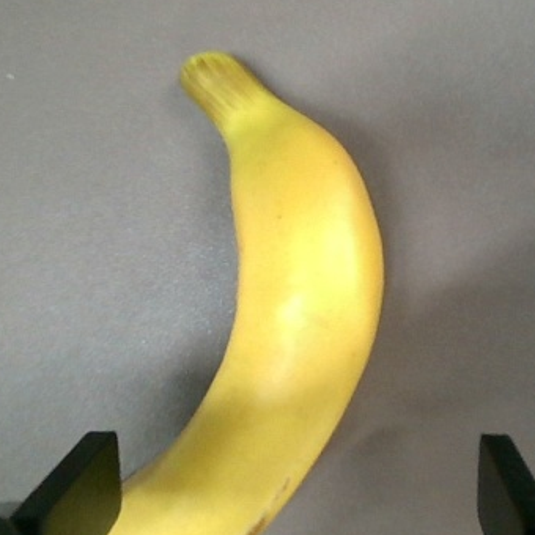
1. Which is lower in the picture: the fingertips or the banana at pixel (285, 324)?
the fingertips
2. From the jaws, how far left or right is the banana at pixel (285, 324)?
left by 0.002m
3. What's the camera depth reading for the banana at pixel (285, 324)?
0.150m
